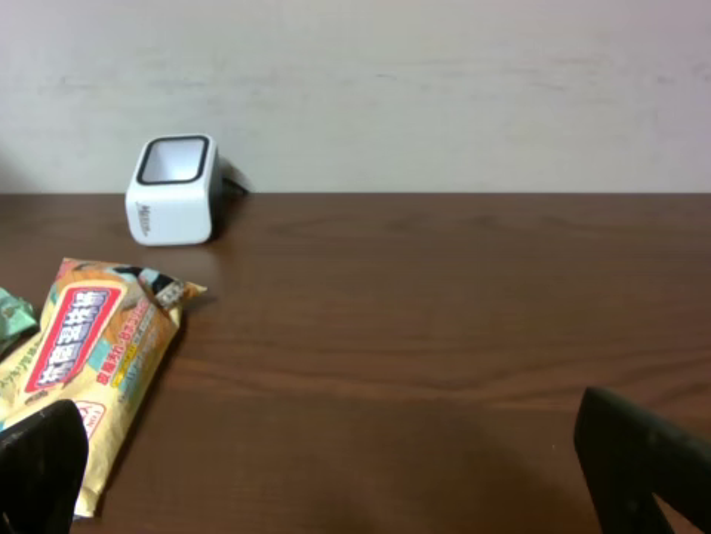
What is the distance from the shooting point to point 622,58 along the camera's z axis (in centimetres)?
52.1

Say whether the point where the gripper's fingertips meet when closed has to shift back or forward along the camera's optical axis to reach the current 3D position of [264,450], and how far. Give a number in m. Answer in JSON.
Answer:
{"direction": "forward", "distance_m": 0.192}

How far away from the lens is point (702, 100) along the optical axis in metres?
0.540

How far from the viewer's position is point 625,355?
353 mm

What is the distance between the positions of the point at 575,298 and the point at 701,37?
323 millimetres

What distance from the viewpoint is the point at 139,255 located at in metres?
0.491

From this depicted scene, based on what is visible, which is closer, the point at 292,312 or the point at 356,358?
the point at 356,358

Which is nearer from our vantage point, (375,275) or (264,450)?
(264,450)

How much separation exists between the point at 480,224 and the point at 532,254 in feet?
0.242

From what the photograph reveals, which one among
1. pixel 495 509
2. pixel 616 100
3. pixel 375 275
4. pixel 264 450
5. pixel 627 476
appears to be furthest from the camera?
pixel 616 100

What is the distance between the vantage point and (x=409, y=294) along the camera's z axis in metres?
0.421

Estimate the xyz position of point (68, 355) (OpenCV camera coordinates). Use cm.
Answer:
(-18.6, 5.7, 29.8)

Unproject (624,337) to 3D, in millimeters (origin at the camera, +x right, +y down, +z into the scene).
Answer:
(198, 52, 369)

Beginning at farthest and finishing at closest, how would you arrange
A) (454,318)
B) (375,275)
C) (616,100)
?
(616,100) > (375,275) > (454,318)

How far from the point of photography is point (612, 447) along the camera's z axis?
3.40 inches

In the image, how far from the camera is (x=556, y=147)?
0.573 m

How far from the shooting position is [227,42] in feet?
1.739

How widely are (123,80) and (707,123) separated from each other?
2.197ft

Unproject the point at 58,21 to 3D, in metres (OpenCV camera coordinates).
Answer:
(-0.345, -0.285, 0.528)

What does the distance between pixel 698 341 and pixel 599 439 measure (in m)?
0.341

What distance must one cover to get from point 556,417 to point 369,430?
0.116 m

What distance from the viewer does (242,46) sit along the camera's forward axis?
1.743ft

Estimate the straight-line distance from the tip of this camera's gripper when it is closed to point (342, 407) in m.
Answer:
0.228

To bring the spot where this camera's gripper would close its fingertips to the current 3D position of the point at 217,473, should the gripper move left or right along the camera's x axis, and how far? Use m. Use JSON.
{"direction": "left", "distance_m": 0.073}

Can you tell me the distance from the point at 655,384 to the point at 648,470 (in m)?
0.296

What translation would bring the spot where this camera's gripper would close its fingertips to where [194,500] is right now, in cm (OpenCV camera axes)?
(-8.2, 9.4, 16.4)

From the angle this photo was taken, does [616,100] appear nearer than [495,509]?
No
